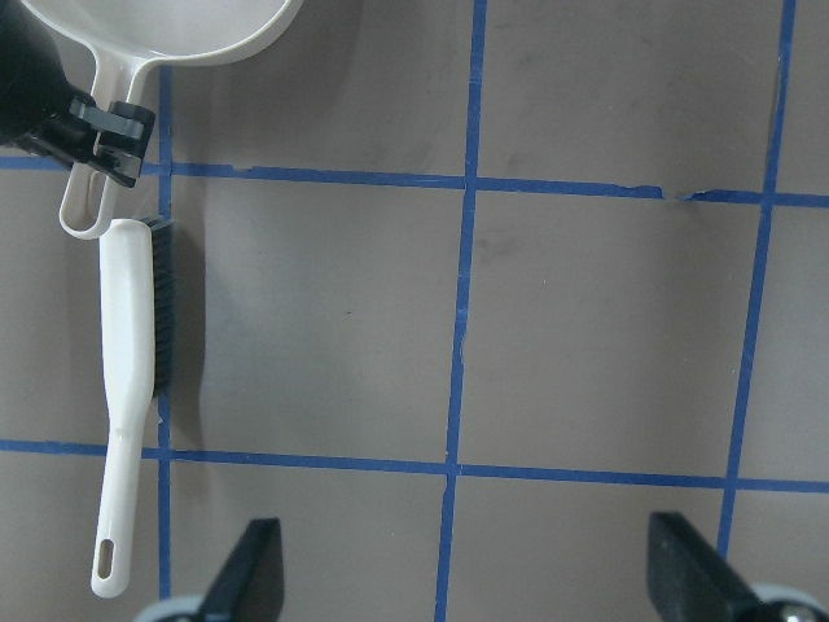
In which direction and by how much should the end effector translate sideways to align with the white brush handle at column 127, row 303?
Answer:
22.5 cm left
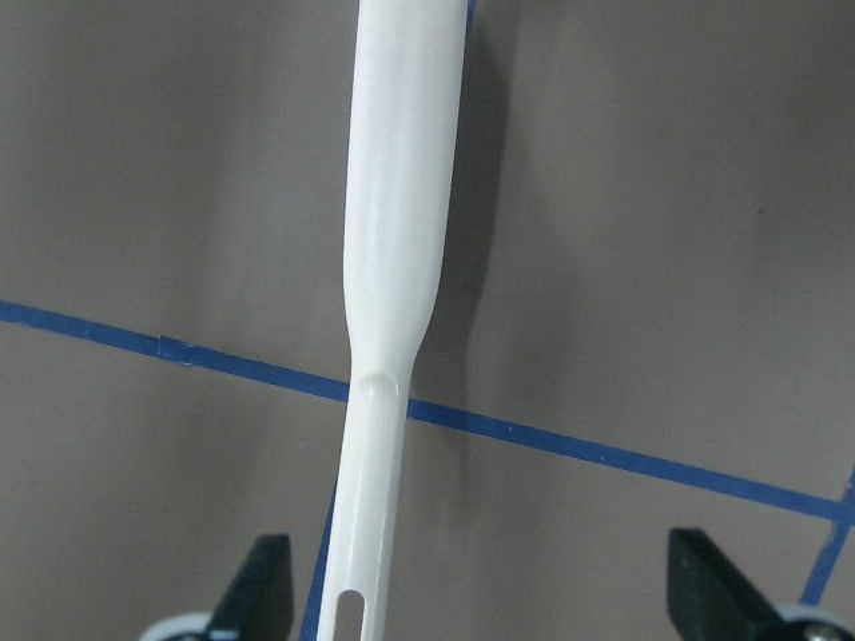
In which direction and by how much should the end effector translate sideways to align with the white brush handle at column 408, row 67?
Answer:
2.0 cm left
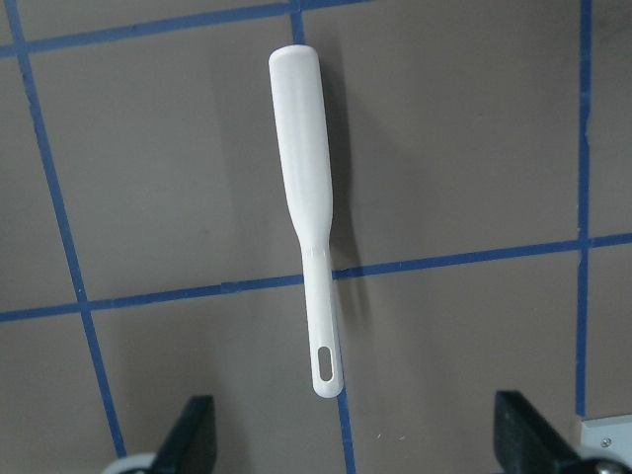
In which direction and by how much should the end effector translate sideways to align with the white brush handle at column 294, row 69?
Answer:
3.0 cm left
